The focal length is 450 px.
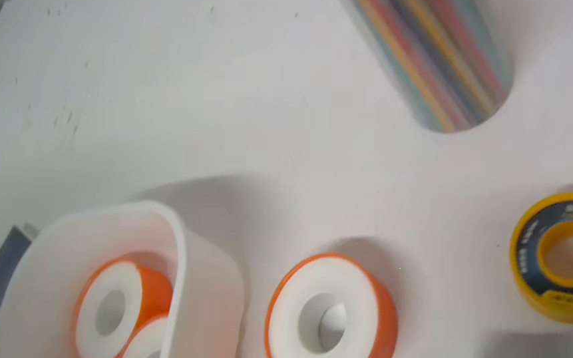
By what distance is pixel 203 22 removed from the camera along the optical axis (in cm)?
46.9

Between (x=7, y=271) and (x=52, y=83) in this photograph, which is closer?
(x=7, y=271)

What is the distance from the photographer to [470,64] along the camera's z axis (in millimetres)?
221

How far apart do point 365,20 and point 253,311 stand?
181mm

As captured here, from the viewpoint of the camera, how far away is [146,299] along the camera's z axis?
0.318 m

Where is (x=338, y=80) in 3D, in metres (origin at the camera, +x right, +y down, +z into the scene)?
(0.041, -0.065, 0.334)

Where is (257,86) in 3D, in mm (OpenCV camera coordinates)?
(-19, -68, 385)

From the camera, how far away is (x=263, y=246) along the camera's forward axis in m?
0.311

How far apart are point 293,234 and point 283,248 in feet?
0.036

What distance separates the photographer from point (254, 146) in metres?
0.357

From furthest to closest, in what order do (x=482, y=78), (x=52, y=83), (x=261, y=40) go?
(x=52, y=83) → (x=261, y=40) → (x=482, y=78)

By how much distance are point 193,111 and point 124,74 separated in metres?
0.131

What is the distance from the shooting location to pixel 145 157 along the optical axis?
432 mm

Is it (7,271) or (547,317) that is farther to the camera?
(7,271)

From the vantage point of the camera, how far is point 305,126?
13.20 inches

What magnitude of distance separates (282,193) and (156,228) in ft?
0.280

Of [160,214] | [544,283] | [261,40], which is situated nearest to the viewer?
[544,283]

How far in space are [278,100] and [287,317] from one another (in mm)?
171

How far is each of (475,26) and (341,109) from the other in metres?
0.125

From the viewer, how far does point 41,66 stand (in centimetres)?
63.5

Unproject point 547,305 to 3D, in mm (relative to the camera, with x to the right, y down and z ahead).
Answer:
(116, 52, 176)

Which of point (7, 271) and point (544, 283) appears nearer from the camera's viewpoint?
point (544, 283)

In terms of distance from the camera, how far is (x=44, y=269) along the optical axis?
1.137 ft
